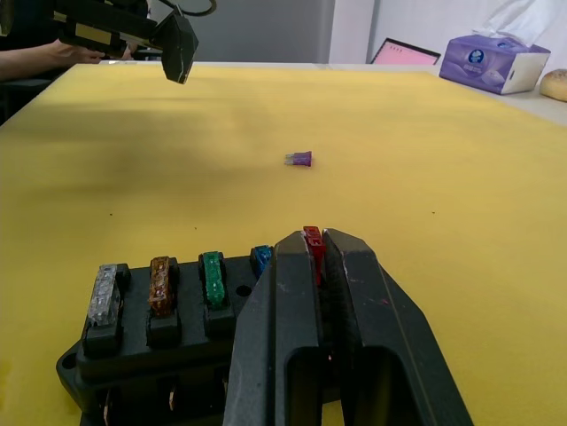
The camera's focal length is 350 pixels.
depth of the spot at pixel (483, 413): 4 inches
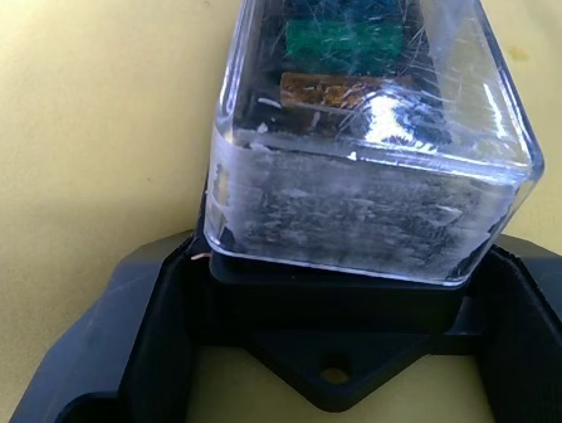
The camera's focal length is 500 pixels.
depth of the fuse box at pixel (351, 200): 3 inches
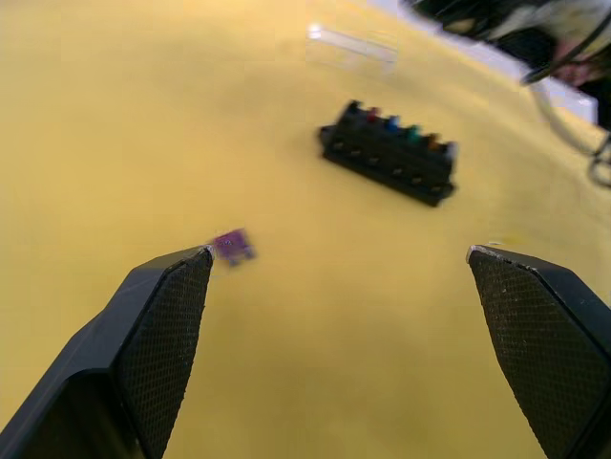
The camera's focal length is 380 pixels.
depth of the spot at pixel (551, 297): 3 inches
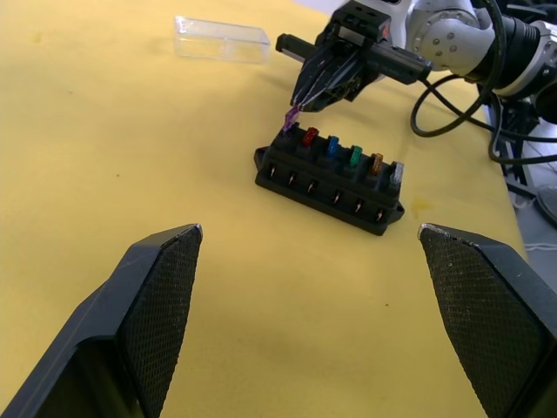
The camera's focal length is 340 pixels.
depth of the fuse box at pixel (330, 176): 9 inches
